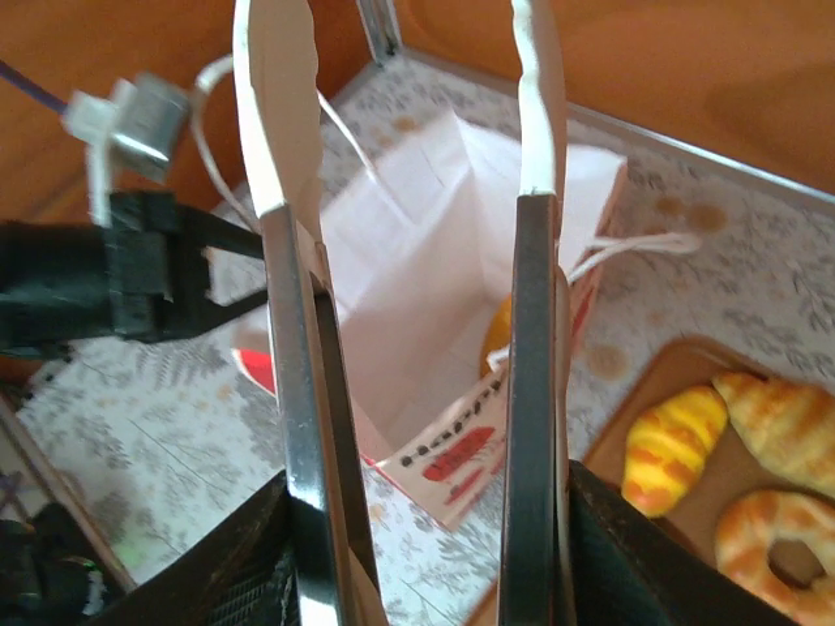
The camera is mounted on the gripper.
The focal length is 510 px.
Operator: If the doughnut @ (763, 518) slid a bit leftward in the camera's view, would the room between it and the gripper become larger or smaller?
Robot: smaller
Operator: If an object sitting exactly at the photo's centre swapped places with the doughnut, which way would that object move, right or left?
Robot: right
